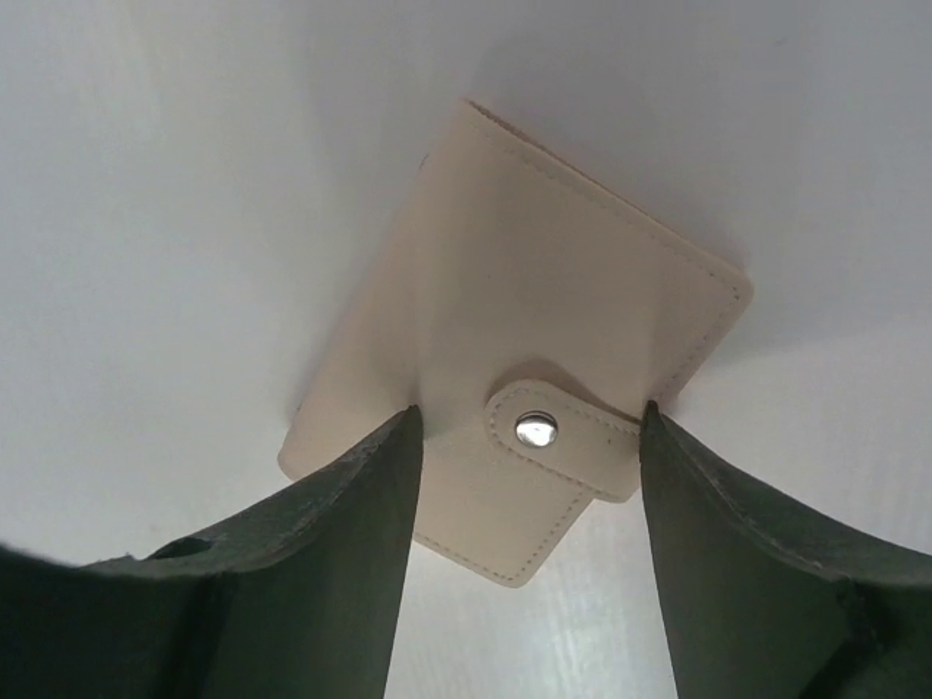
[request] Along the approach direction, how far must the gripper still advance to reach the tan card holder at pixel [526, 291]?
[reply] 2.0 cm
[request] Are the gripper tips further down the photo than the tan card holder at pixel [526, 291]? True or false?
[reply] True
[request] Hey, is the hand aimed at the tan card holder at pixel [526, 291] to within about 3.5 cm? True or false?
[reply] True
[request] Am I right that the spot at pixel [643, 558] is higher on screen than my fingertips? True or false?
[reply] False
